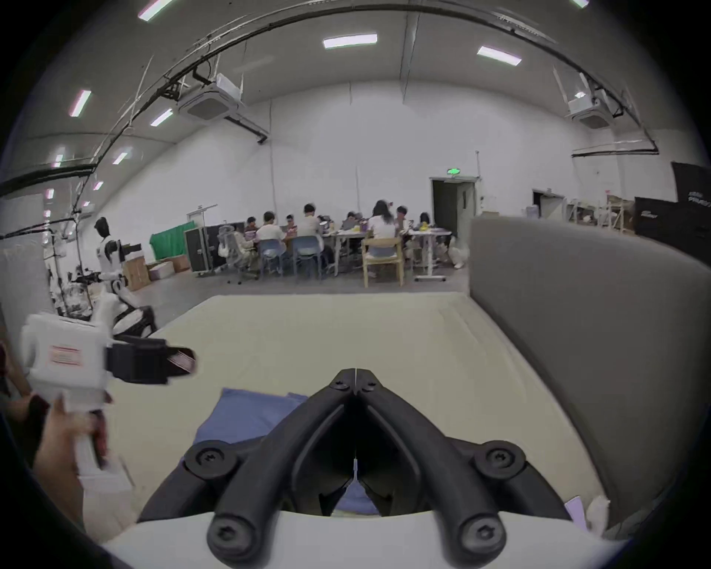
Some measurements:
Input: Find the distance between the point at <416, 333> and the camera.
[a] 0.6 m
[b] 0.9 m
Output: [b]
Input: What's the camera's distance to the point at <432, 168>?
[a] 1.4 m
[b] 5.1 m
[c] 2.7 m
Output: [b]
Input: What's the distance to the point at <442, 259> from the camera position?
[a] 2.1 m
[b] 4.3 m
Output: [b]
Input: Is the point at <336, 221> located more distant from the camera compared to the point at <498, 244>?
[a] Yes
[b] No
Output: [a]
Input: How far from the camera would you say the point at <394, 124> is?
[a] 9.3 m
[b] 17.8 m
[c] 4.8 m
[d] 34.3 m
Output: [c]
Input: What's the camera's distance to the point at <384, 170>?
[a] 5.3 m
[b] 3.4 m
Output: [a]
